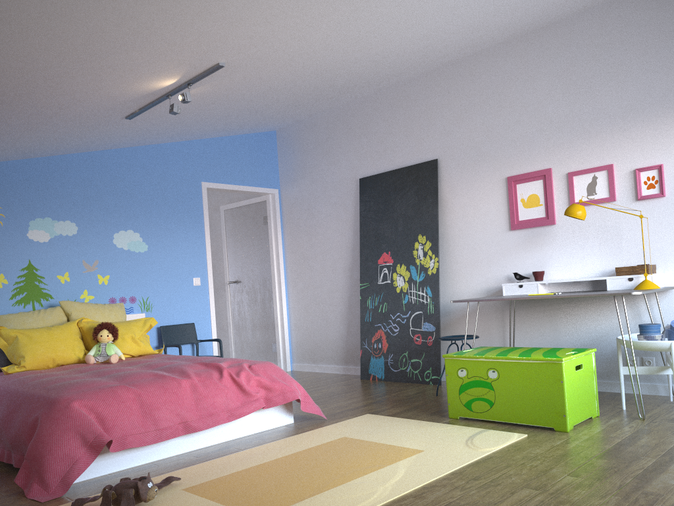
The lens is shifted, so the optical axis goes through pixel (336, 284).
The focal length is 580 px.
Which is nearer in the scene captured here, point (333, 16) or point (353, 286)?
point (333, 16)

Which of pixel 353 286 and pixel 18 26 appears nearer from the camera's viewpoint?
pixel 18 26

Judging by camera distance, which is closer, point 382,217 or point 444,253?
point 444,253

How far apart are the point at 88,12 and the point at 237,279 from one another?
513 cm

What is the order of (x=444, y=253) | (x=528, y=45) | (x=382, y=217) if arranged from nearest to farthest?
(x=528, y=45) < (x=444, y=253) < (x=382, y=217)

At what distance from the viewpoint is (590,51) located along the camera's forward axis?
14.1 feet

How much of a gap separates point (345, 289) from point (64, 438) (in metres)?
3.65

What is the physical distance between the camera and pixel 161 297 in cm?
570

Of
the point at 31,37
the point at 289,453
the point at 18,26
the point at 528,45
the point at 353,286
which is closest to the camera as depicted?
the point at 18,26

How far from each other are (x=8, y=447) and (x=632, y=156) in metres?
4.44

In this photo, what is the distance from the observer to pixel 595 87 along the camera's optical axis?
4.29 m

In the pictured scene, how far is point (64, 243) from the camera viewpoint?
16.7ft

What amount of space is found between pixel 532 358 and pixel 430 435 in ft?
2.43

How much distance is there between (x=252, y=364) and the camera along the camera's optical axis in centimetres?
391

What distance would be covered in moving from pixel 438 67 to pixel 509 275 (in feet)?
6.50

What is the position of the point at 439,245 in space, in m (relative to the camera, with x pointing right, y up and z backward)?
(0.93, 0.36, -5.31)

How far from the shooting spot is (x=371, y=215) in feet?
19.0

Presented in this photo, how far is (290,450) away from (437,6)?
2.63 metres

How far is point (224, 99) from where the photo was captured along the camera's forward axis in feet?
14.4

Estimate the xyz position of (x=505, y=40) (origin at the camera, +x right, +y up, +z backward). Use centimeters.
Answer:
(137, 198, -473)

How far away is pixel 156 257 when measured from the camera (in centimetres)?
569

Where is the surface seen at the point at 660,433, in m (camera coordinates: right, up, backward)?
(1.74, -0.79, -3.13)

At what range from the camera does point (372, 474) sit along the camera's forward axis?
275 cm
